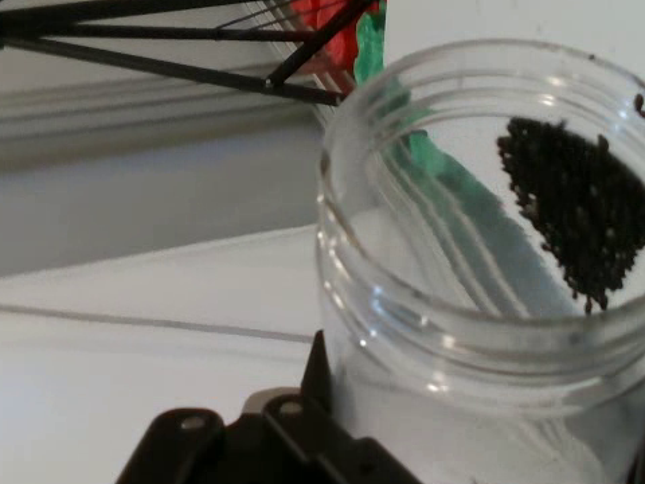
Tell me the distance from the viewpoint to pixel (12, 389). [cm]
About 79.1 centimetres.
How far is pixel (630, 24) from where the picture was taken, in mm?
Maybe 499 millimetres.
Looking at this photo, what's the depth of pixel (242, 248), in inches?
Roughly 37.7 inches.
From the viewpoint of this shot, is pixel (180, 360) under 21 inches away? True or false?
False
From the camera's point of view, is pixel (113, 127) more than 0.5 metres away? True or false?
True
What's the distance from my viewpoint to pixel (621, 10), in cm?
It's about 50.5 centimetres away.
